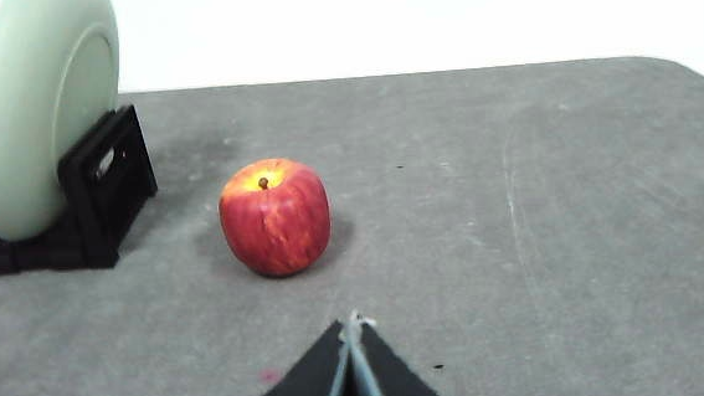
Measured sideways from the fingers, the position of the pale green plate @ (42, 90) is 180 millimetres to the left.
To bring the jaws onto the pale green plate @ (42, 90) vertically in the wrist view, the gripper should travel 27 millimetres up.
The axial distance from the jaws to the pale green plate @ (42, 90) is 225 millimetres.
